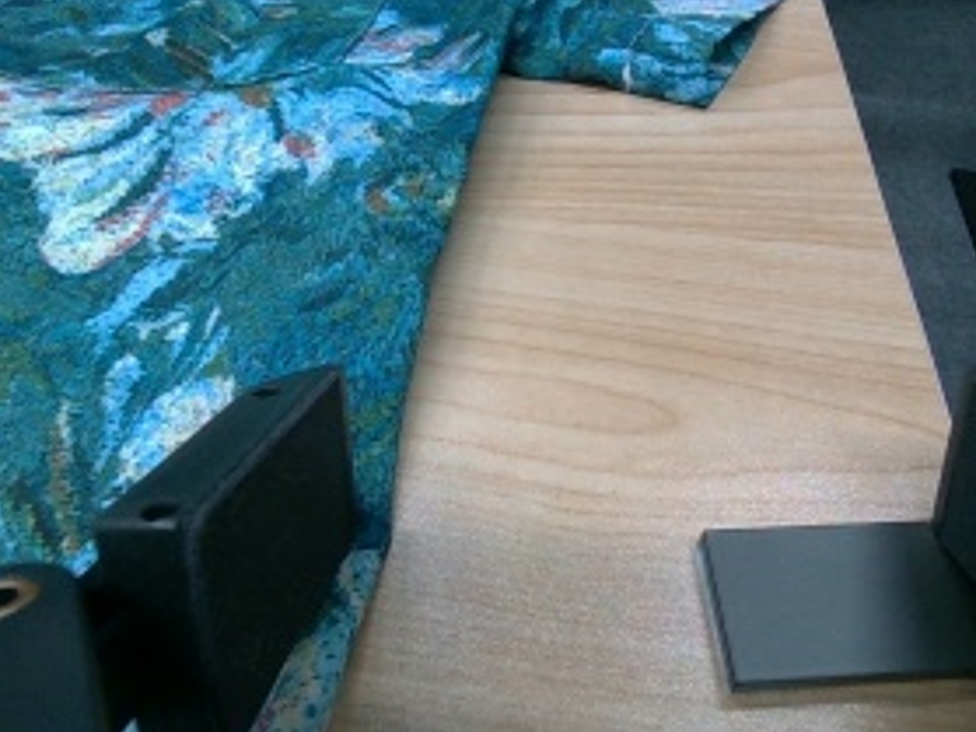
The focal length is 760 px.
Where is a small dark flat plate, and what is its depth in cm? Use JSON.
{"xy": [851, 604], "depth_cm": 9.6}
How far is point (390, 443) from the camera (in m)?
0.110
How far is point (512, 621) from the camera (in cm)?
9.6
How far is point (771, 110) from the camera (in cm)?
18.5
